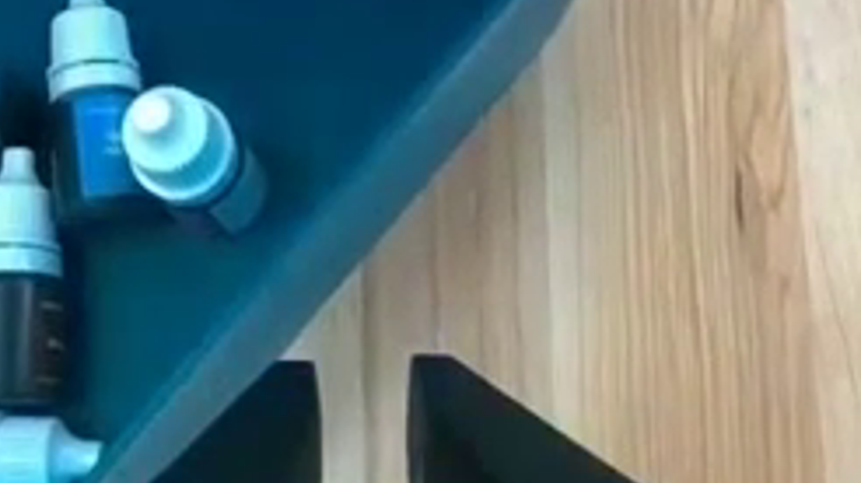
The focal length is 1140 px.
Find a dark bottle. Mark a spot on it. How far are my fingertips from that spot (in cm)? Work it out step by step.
Where the fingertips would meet: pixel (371, 415), depth ≈ 11.0 cm
Dark bottle: pixel (15, 362), depth ≈ 20.2 cm
Ahead = object depth − fingertip depth = 20.2 − 11.0 = 9.2 cm
Right of the fingertips ≈ -5.5 cm
Down from the fingertips ≈ 0.7 cm
Total distance = √(ahead² + right² + down²) = √(9.2² + (-5.5)² + 0.7²) = 10.7 cm
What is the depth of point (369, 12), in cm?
22.3
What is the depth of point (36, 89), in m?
0.233
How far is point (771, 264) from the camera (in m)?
0.198
